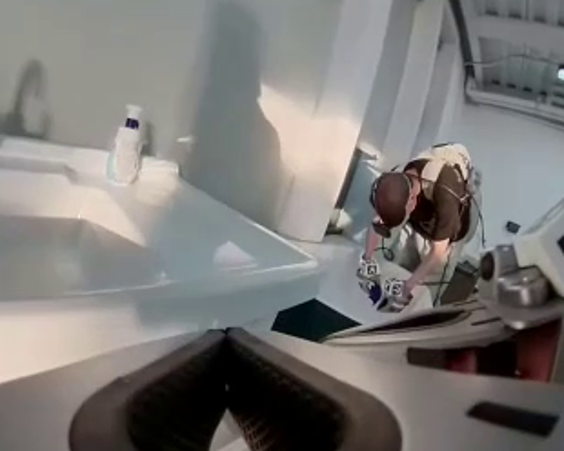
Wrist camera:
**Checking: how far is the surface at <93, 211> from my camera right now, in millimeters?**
about 400 mm

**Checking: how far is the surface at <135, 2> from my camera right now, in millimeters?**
about 493 mm

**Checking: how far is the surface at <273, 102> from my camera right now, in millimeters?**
about 998 mm

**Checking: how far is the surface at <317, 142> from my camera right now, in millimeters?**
about 1225 mm

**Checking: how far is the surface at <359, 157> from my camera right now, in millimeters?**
about 1835 mm

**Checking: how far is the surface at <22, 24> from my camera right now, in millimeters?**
about 327 mm

